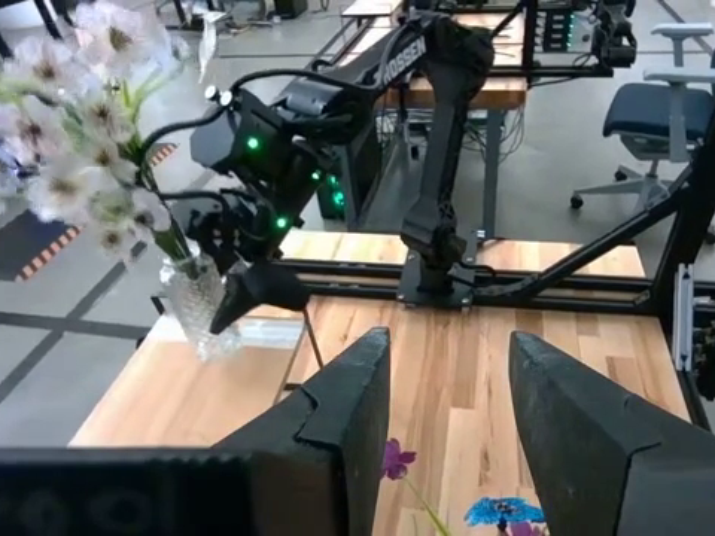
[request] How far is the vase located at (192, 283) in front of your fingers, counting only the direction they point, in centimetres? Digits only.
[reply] 35.0
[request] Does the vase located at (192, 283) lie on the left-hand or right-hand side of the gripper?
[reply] left
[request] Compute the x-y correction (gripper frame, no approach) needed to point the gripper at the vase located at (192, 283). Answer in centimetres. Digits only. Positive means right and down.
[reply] [-23.1, 12.0]
